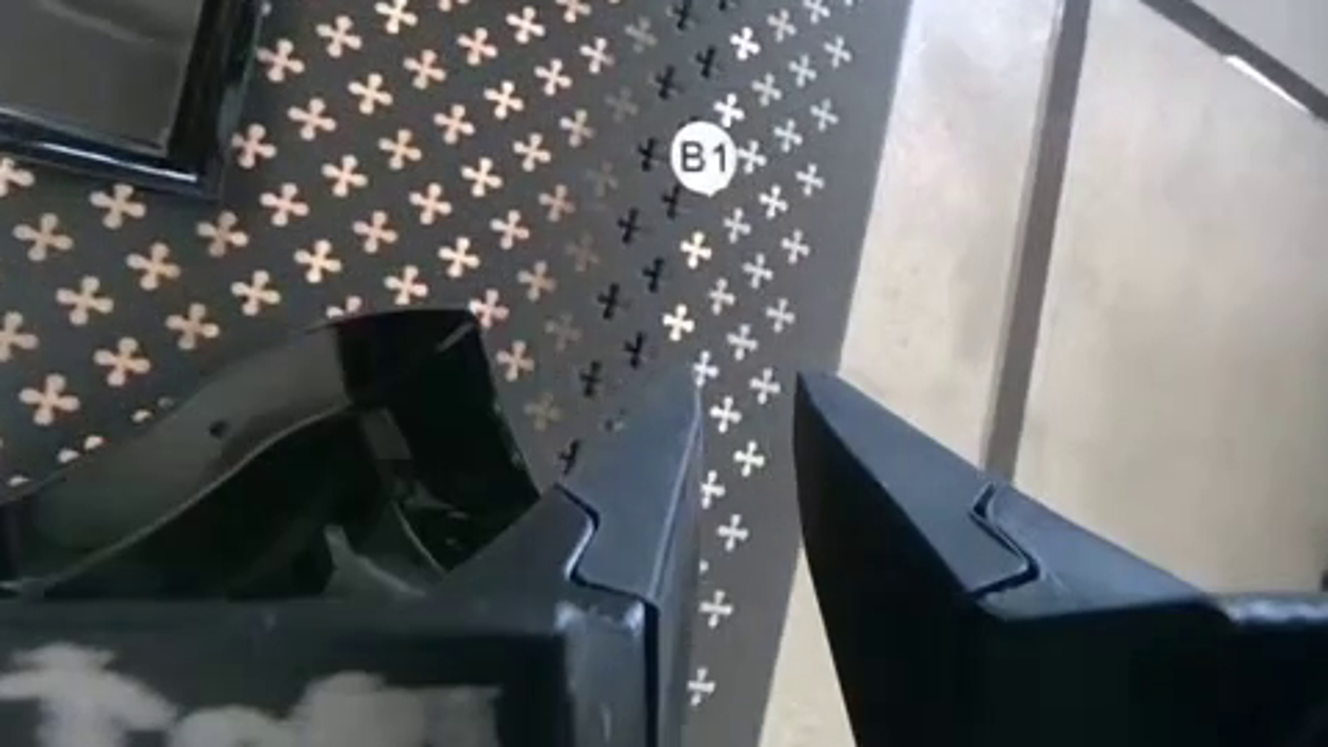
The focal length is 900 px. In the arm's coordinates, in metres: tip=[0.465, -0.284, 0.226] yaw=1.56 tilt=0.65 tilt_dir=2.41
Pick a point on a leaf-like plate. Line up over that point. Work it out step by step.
Leaf-like plate: at (369, 452)
Going straight down, the gripper lands at: (557, 399)
Offset right in the image ≈ -0.039 m
Offset up in the image ≈ -0.007 m
Image right, in the arm's axes = (cos(yaw), sin(yaw)) = (cos(1.56), sin(1.56)) = (0.011, 1.000)
Image up, in the arm's axes = (-sin(yaw), cos(yaw)) = (-1.000, 0.011)
Move = offset right * image right + offset up * image up = -0.039 * (0.011, 1.000) + (-0.007) * (-1.000, 0.011) = (0.007, -0.039) m
Target = tip + move = (0.465, -0.284) + (0.007, -0.039) = (0.472, -0.323) m
Distance to move = sqrt(0.007^2 + (-0.039)^2) = 0.040 m
Lined up to begin with (within 0.02 m)? 0.040 >= 0.02, so no
